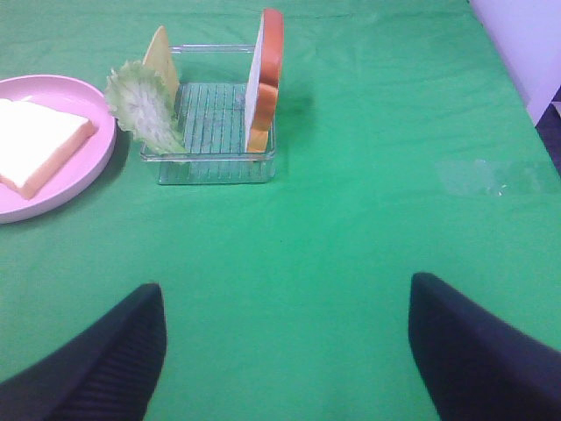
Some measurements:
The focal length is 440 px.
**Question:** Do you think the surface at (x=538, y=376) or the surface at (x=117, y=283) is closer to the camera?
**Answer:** surface at (x=538, y=376)

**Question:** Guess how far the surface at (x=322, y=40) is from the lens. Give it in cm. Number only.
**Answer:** 62.5

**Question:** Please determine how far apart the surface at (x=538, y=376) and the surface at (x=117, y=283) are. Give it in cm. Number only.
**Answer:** 36.1

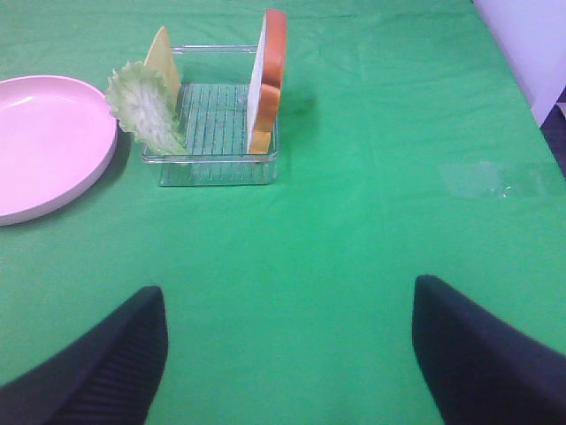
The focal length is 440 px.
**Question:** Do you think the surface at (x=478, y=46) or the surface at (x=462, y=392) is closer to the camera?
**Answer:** surface at (x=462, y=392)

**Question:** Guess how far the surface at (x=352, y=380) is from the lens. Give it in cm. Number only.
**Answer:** 33.5

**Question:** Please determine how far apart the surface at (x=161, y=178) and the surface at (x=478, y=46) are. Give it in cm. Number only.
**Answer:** 47.3

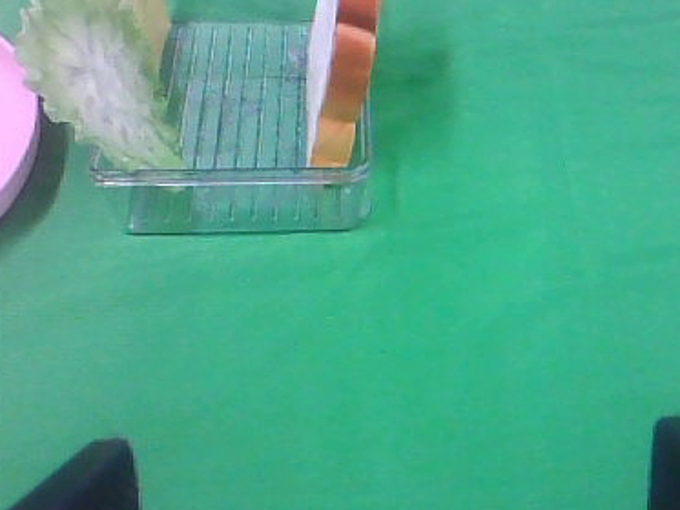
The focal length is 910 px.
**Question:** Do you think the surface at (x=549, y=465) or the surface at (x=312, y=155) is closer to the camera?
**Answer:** surface at (x=549, y=465)

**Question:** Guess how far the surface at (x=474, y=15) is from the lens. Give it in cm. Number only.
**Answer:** 56.6

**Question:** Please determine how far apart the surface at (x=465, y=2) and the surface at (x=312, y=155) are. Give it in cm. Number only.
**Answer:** 18.7

